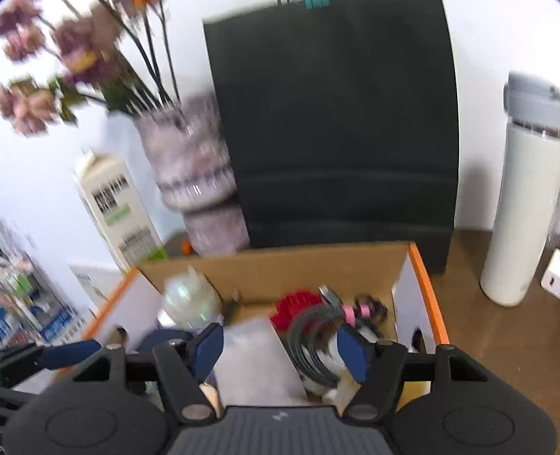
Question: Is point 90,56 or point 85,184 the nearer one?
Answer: point 90,56

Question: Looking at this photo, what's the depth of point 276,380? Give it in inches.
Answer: 7.6 in

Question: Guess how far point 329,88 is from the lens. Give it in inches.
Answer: 10.0 in

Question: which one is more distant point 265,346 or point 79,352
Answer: point 265,346

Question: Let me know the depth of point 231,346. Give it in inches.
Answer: 9.0 in

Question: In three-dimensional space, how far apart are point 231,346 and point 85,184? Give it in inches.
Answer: 10.9 in

